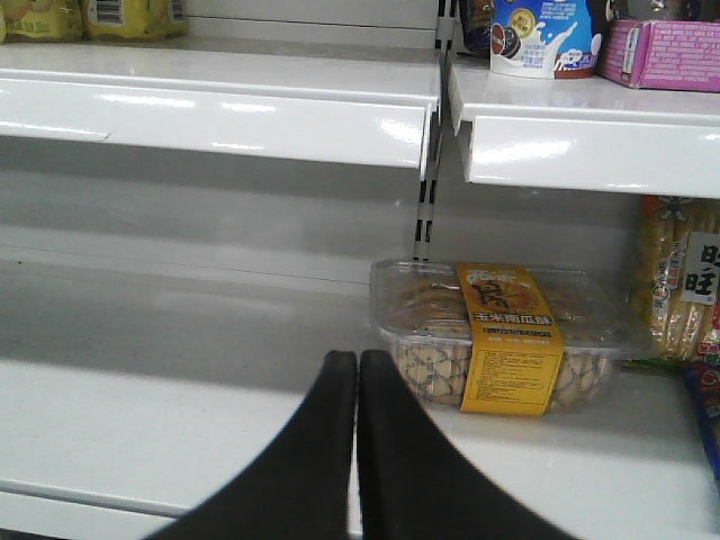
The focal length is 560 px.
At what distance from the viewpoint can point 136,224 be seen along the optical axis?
0.711m

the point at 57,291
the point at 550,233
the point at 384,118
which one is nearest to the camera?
the point at 384,118

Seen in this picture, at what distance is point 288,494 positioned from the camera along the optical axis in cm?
6.7

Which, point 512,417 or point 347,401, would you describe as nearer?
point 347,401

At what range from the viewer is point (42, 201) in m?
0.720

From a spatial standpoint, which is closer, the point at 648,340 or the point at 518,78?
the point at 518,78

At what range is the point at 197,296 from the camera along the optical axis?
0.688 meters

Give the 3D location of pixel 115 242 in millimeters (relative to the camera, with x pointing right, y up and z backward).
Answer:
(-321, 17, -726)

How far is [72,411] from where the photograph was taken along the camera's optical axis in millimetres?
493

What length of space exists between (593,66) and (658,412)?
33.5cm

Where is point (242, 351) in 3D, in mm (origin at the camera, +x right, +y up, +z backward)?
(-125, -102, -586)

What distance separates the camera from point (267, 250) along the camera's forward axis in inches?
27.44

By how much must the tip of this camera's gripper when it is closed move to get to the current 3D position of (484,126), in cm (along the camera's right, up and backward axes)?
(5.2, 8.4, -11.5)

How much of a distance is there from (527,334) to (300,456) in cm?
41.0

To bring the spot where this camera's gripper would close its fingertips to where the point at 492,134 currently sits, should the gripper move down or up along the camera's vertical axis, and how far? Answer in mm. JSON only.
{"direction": "up", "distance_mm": 81}

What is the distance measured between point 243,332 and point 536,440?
12.67 inches

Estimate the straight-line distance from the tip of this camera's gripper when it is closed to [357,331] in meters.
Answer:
0.510

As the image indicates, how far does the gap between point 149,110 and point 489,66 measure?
0.225 meters

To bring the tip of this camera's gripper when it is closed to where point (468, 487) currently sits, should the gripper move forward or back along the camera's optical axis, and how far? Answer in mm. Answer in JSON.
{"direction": "back", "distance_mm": 51}

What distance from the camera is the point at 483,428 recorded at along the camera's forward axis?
1.595 ft

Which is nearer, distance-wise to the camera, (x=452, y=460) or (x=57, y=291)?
(x=452, y=460)

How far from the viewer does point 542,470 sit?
44.5 cm

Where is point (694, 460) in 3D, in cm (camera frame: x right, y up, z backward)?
(27.4, -17.0, -46.4)

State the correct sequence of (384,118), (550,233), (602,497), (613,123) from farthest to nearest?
1. (550,233)
2. (602,497)
3. (384,118)
4. (613,123)

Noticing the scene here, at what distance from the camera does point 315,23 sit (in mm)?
583

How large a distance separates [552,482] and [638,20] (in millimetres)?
330

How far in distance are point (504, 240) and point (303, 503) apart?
60.7 cm
